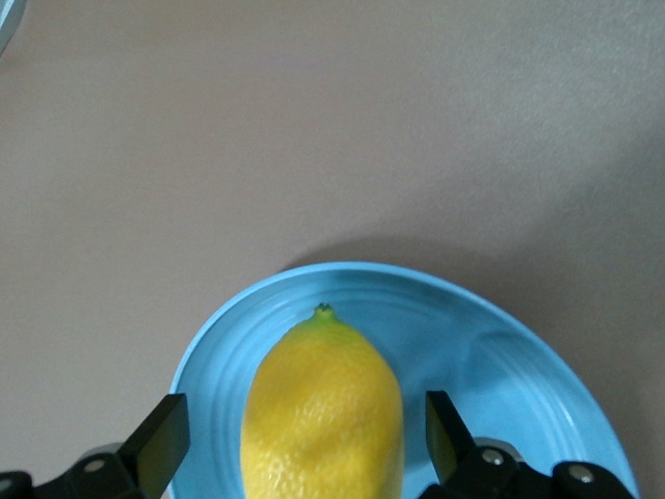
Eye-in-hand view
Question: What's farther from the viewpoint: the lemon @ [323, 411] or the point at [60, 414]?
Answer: The point at [60, 414], it's more distant.

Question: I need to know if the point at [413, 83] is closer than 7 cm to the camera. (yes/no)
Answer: no

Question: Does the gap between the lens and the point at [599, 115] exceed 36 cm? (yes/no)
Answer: no

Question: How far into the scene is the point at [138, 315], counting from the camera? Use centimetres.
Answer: Roughly 22.2 cm.

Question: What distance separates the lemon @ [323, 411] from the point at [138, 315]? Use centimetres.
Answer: Just about 14.3 cm.

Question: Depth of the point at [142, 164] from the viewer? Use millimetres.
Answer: Estimated at 212 mm.

